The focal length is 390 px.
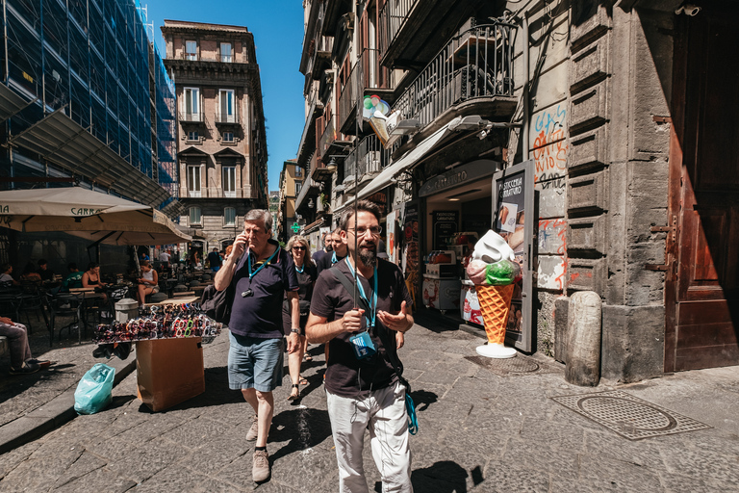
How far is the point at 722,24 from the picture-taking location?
4.24 metres

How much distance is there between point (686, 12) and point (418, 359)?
4.82 meters

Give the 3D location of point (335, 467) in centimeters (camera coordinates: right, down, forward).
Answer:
(-24, 152, 270)

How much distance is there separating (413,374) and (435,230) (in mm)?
4777

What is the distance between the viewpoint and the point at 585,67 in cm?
437

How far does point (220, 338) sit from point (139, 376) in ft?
9.82

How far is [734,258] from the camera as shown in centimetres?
439

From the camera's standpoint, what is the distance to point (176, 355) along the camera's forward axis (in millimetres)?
3939

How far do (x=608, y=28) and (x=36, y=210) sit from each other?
771cm

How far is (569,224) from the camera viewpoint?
4.66m

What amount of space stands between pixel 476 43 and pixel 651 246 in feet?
12.5

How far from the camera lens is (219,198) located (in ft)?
131

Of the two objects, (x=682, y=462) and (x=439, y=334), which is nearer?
(x=682, y=462)

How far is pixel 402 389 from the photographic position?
2.01 m

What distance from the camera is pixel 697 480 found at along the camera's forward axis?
95.0 inches

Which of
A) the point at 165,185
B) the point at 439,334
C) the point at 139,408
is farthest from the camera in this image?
the point at 165,185

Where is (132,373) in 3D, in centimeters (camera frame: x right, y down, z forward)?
(-299, 160, 495)

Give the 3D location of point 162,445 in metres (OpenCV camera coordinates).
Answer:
(-1.60, 1.54, 3.04)

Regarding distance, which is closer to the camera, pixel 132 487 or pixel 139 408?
pixel 132 487

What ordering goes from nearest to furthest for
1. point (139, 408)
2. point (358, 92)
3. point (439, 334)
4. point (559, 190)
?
point (358, 92)
point (139, 408)
point (559, 190)
point (439, 334)

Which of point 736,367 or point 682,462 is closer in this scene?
point 682,462

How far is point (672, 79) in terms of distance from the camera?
4117 mm

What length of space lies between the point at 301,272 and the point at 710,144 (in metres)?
4.78
